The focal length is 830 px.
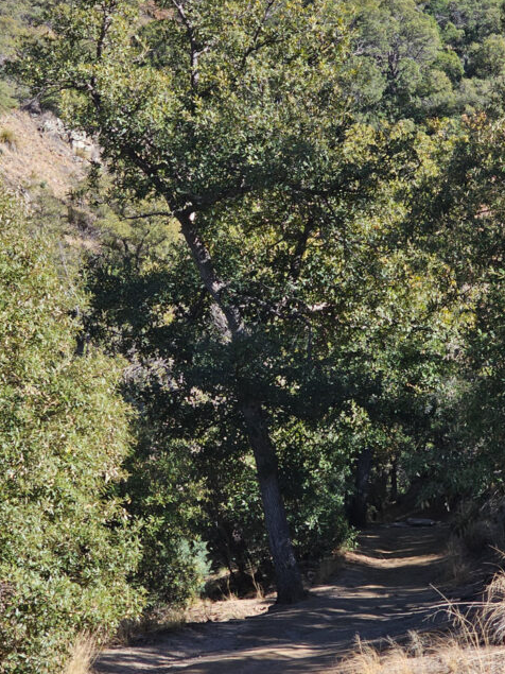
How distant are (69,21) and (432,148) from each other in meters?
12.5

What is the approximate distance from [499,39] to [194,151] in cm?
5702

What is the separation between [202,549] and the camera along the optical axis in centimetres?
1692

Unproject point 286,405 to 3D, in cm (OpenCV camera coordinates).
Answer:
(60, 117, 1440)

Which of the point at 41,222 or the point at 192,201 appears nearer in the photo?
the point at 192,201

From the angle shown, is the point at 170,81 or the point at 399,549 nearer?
the point at 170,81

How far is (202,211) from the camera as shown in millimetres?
15638

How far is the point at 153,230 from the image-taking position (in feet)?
122

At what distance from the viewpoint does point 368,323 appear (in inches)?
614

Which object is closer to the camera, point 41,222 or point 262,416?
point 262,416

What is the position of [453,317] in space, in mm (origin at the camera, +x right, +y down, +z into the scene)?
(3973, -380, 16267)

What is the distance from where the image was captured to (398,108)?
5146 cm

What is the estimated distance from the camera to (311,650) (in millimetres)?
11722

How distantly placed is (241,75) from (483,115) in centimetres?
580

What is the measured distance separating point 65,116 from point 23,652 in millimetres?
9426

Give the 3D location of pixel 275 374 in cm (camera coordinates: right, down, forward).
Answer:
(39, 62, 1408)

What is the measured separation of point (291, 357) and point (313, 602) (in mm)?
4565

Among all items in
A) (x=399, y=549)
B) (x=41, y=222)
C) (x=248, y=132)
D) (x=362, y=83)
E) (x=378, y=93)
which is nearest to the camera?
(x=248, y=132)

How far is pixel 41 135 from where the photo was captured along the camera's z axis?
50.0m

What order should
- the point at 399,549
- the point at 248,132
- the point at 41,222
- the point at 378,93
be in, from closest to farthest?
1. the point at 248,132
2. the point at 399,549
3. the point at 41,222
4. the point at 378,93

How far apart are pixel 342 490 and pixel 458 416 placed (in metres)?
9.76

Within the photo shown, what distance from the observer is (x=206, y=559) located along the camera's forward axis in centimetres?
1983

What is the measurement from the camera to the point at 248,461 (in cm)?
1951
